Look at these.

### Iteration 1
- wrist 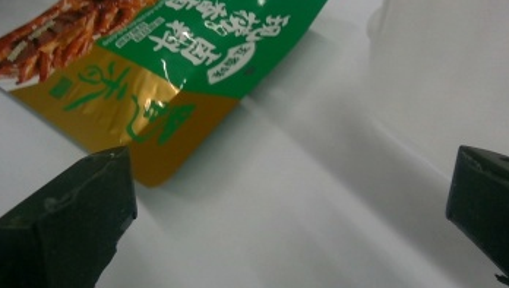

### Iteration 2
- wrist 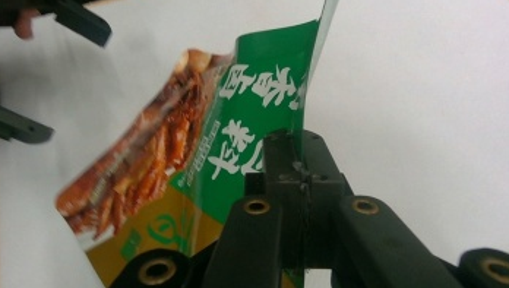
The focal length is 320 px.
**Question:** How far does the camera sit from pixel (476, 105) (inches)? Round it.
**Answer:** Around 10 inches

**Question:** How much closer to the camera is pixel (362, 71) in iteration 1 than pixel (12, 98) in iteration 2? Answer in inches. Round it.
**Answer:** 4 inches

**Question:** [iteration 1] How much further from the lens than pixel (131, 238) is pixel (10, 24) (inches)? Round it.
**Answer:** Around 5 inches

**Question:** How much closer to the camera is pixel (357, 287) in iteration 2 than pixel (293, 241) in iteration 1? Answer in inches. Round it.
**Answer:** 3 inches

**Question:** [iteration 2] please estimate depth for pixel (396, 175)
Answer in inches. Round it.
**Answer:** Around 9 inches

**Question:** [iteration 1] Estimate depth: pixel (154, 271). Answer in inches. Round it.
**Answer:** Around 5 inches

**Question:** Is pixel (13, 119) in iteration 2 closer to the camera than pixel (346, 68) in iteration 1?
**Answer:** No

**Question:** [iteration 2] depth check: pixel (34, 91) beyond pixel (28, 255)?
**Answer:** Yes

